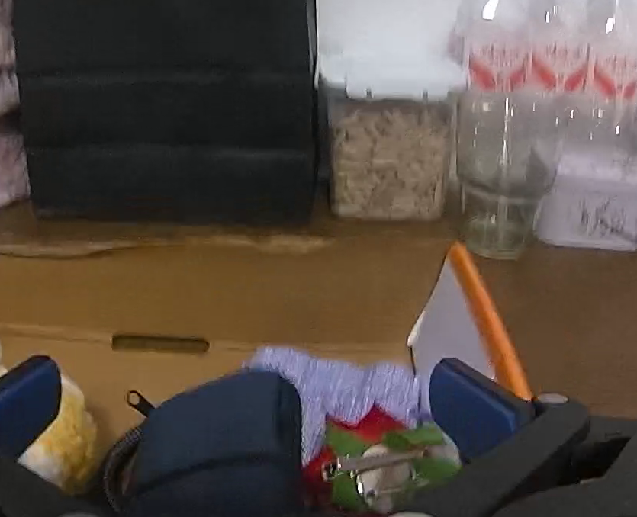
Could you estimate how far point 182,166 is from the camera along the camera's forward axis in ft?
1.47

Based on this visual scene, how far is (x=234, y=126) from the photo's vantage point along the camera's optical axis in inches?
17.09

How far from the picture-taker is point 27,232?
17.90 inches

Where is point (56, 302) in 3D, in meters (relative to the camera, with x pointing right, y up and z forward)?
(-0.156, -0.028, 0.315)

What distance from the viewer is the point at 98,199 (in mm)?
468

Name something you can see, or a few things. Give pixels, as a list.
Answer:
- navy blue pouch (224, 432)

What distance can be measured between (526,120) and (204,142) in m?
0.27

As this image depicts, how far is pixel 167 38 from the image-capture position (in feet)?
1.33

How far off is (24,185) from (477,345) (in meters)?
0.46

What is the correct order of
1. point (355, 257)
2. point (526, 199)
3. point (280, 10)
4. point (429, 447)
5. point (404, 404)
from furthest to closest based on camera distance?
point (526, 199)
point (280, 10)
point (355, 257)
point (404, 404)
point (429, 447)

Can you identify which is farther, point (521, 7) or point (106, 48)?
point (521, 7)

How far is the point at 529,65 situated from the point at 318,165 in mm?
211

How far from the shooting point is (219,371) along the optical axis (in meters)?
0.31

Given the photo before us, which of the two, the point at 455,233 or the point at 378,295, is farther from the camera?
the point at 455,233

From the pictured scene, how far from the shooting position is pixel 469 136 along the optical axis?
43.2 cm

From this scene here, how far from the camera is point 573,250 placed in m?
0.44

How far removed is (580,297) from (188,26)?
1.158 feet

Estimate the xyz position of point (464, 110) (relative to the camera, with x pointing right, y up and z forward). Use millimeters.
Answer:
(118, 115, 430)
